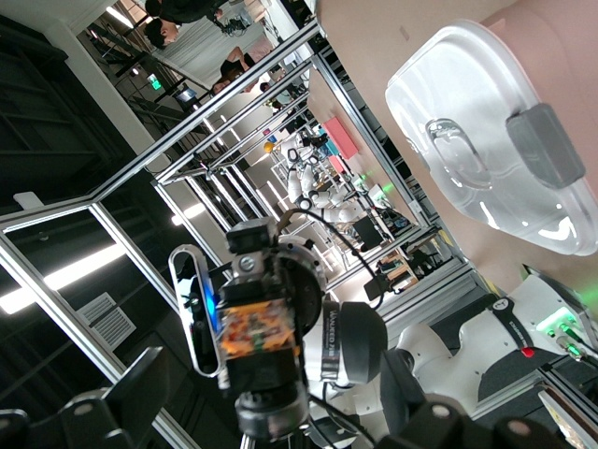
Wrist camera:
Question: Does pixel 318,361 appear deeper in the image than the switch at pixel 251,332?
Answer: yes

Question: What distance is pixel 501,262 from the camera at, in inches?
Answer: Depth: 43.8 in.

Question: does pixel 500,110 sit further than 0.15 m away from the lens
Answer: yes

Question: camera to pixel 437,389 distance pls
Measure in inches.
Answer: Depth: 31.9 in.

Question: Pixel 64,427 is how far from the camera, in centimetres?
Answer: Pixel 64,427 sits about 9.8 cm away.

